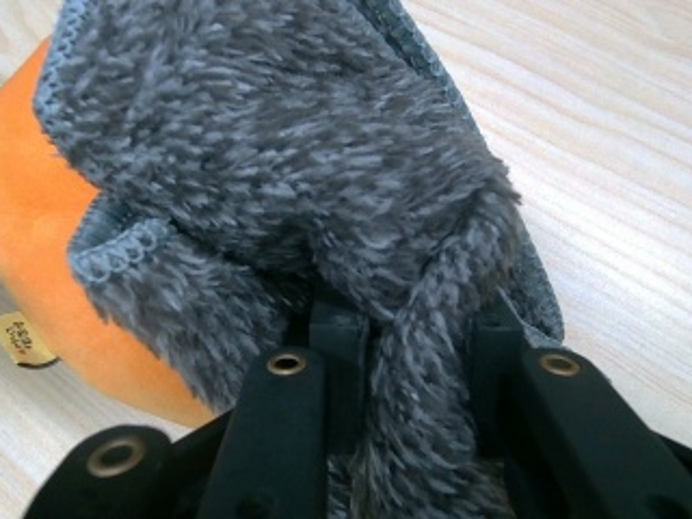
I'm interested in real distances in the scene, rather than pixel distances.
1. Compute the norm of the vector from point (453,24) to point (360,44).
My estimate is 0.170 meters.
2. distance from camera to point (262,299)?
Roughly 0.089 meters.
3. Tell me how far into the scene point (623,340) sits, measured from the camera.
0.178 meters.
